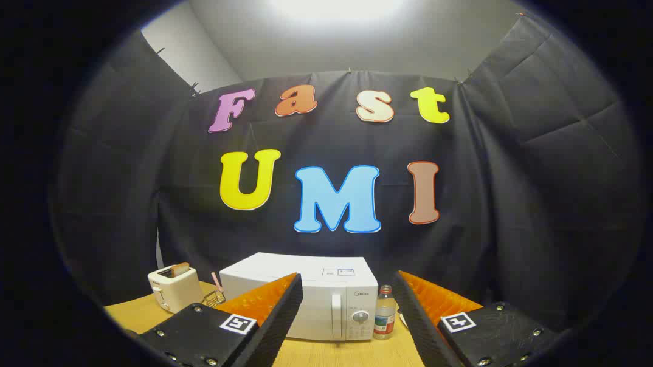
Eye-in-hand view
- Compute the depth of the microwave at pixel <320, 294> in camera coordinates. Give it in centimetres.
- 37.4 centimeters
- Can you see whether the spot at <244, 116> or the spot at <207, 288> is farther from the camera?
- The spot at <244, 116>
- Measured from the camera, is the spot at <253, 109> farther than the spot at <367, 283>? Yes or no?
- Yes
- What's the length of the vector from the spot at <207, 288> to the microwave at pixel <320, 294> in centimetres?
- 64.2 centimeters
- What distance separates the spot at <306, 142> from the camera in centimetres?
- 87.2 centimeters
- The spot at <397, 204> is less than 50 centimeters from camera, true? Yes or no?
- No
- Is the spot at <421, 161> less than 38 centimeters out from the lens? Yes or no?
- No
- Can you measure the spot at <306, 142> to the spot at <244, 116> in centimetres?
- 42.4 centimeters
